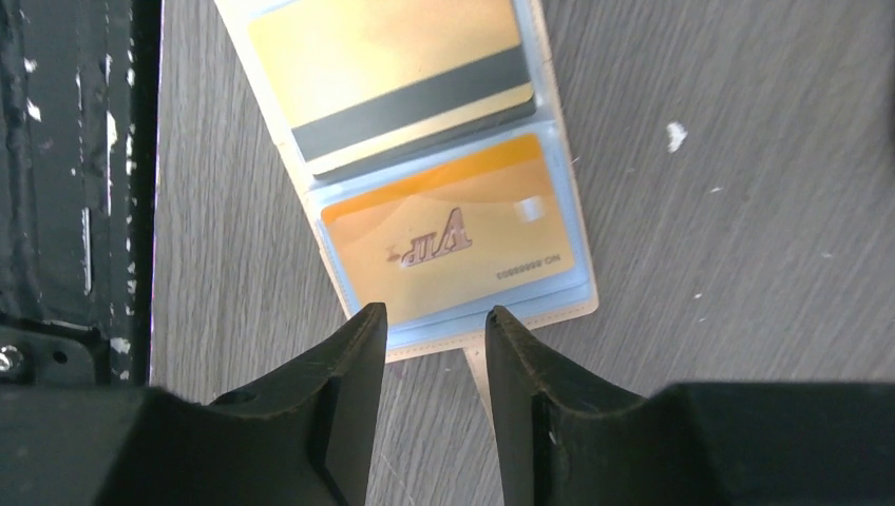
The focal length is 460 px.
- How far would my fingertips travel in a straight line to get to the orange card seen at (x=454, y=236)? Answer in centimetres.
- 3.6 centimetres.
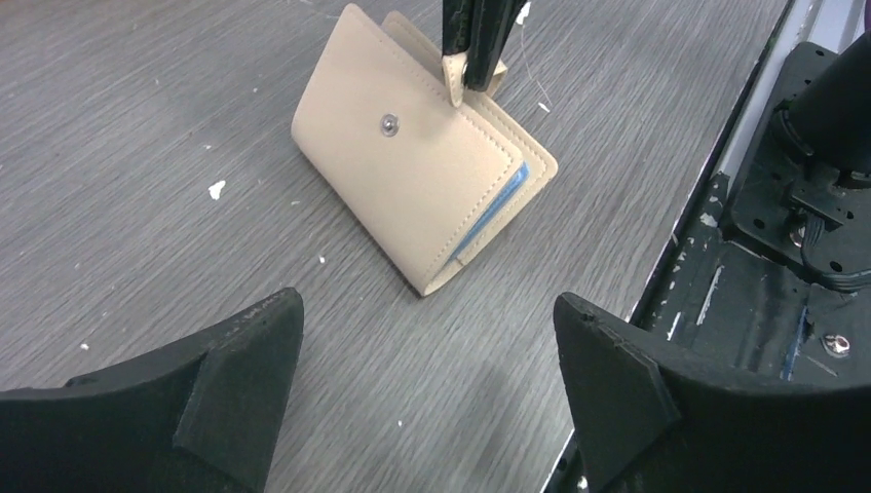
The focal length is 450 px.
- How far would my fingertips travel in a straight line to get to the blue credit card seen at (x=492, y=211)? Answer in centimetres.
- 4.5 centimetres.
